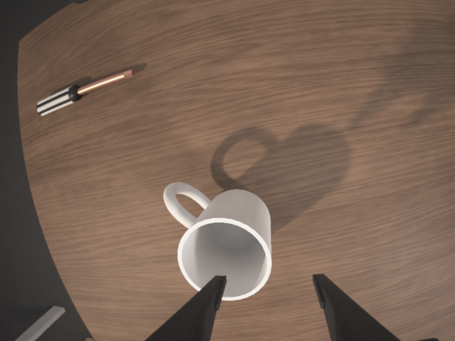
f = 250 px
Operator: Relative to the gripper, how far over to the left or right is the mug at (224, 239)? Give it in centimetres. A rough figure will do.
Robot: Close to 5 cm left.
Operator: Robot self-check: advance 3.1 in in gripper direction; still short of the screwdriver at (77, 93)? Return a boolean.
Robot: True
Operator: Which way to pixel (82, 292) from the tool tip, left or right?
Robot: Left, judging by the image.
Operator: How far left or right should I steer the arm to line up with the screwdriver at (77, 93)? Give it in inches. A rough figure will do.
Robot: 9 in left, roughly.
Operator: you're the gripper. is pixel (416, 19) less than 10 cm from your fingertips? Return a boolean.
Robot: False
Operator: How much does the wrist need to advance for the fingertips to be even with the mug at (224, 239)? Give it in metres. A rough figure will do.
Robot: I'd say 0.12 m.
